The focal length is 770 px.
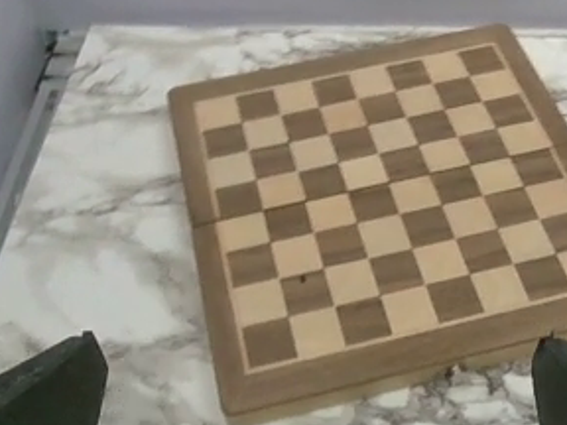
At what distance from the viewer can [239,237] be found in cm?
53.7

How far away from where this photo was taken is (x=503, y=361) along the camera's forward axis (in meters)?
0.484

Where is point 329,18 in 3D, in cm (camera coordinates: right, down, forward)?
(4.2, -17.3, 70.1)

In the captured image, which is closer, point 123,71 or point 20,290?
point 20,290

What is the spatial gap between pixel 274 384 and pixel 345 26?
362mm

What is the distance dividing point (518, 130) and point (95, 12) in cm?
39.9

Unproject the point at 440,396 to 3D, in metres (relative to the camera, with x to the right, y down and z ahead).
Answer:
(0.099, 0.117, 0.477)

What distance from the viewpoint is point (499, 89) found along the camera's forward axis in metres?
0.600

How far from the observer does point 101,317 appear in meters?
0.540

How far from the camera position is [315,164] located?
571 mm

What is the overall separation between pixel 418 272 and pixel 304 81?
0.661ft

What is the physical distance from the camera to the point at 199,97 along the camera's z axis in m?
0.626

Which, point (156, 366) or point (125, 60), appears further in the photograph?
point (125, 60)

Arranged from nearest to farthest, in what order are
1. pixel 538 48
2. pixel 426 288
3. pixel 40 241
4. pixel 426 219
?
pixel 426 288, pixel 426 219, pixel 40 241, pixel 538 48

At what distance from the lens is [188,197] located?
56.3 cm

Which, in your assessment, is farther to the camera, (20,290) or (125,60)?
(125,60)

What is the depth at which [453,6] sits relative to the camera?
2.209 ft

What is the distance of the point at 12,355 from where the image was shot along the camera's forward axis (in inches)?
20.87

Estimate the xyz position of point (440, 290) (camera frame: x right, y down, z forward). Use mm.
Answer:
(102, 51, 496)

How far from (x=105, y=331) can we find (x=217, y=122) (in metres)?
0.181

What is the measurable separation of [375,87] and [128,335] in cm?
26.8

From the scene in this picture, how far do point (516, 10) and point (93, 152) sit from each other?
37.8 cm

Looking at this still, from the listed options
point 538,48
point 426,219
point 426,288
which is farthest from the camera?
point 538,48
